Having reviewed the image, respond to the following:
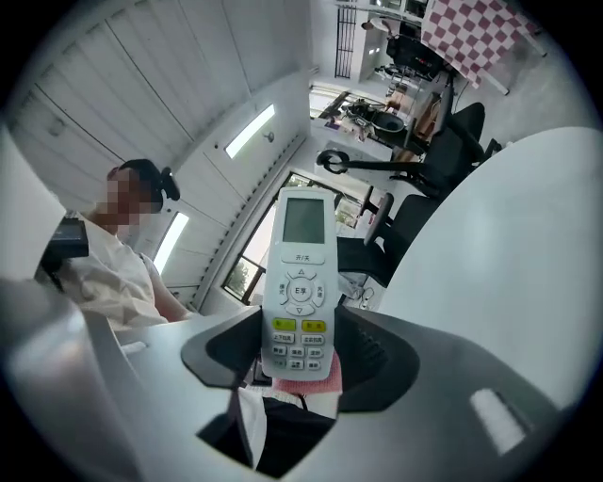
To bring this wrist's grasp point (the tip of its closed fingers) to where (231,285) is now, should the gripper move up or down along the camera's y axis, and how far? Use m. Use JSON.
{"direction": "down", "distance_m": 1.177}

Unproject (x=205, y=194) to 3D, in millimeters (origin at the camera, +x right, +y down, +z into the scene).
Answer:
(-1637, -775, 2161)

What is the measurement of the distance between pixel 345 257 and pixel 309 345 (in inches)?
32.82

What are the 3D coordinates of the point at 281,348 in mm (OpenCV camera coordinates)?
(-12, 74, 81)

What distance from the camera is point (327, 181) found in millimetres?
3518

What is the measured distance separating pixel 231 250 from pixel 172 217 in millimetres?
1756

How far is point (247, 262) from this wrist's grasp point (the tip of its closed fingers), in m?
3.671

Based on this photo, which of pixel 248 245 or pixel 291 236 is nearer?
pixel 291 236

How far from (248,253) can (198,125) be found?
2920 millimetres

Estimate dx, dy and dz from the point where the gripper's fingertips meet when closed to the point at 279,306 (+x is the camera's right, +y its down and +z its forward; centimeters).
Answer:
(-0.7, -0.8, -1.8)

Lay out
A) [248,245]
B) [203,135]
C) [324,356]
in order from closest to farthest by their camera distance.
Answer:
[324,356] → [203,135] → [248,245]

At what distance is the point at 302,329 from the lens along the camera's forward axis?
0.083m

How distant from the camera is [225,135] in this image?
1.881 meters

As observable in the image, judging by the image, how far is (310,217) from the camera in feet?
0.339

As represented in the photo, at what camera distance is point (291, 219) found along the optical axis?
0.339 ft

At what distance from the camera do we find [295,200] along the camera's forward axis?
0.108 meters

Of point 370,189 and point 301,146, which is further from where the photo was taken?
point 301,146

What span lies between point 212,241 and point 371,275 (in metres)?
3.175

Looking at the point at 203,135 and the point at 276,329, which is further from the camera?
the point at 203,135

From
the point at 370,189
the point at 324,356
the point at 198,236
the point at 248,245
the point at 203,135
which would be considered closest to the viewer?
the point at 324,356

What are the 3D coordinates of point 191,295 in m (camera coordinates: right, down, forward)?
(-2.657, 1.389, 2.874)

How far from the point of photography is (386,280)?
28.98 inches

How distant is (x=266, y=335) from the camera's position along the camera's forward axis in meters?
0.083

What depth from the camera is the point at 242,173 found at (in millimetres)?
2755

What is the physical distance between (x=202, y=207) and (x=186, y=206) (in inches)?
13.11

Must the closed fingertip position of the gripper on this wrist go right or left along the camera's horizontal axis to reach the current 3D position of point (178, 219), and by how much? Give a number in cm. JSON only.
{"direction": "left", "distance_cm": 178.8}

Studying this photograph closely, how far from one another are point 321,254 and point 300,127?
4.887 m
